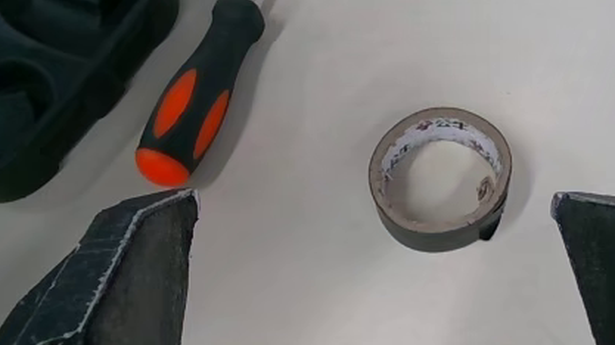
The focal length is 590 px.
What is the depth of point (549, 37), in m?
0.231
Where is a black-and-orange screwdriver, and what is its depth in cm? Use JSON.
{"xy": [188, 117], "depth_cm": 23.0}
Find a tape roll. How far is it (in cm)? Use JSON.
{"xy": [432, 124], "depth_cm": 21.9}
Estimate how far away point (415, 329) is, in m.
0.195
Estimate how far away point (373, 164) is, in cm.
21.2
